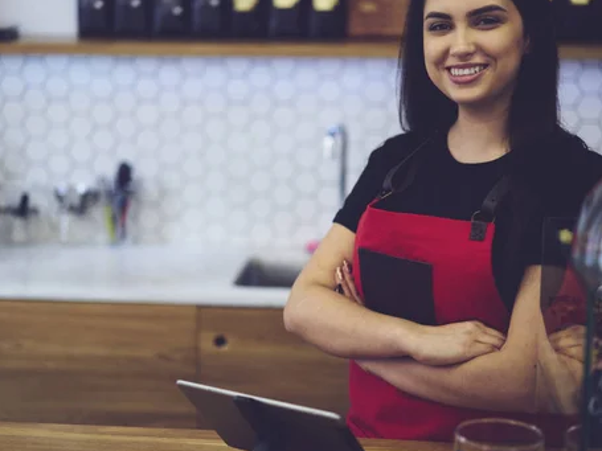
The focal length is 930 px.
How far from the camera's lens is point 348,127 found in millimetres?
3125

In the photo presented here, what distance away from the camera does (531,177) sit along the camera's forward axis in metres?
1.74

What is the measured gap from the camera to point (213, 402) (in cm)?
134

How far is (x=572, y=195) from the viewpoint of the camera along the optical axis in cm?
173

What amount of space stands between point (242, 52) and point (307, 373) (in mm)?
962

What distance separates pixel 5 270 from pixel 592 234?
212cm

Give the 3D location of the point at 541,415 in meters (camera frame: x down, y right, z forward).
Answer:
(0.28, 0.35, 1.36)

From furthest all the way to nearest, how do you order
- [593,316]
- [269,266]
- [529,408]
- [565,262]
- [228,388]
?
[269,266], [228,388], [529,408], [565,262], [593,316]

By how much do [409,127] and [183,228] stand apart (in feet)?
4.60

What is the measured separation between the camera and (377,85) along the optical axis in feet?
10.2

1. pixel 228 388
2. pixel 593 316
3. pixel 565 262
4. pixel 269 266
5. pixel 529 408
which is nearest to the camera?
pixel 593 316

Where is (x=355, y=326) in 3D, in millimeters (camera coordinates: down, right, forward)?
(191, 103, 1775)

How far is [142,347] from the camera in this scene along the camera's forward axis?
8.56 ft

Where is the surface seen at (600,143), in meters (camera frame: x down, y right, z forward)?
(-0.27, 0.98, 3.07)

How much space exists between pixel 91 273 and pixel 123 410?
0.43 metres

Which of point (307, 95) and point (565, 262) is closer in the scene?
point (565, 262)

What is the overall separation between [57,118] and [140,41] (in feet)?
1.73

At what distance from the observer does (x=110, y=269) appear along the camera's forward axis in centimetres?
285

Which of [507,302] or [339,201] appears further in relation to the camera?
[339,201]

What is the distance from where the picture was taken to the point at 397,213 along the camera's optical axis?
1859 millimetres

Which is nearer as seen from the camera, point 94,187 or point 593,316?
point 593,316

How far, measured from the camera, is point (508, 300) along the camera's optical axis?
1.74m

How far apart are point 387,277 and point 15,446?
0.77 metres
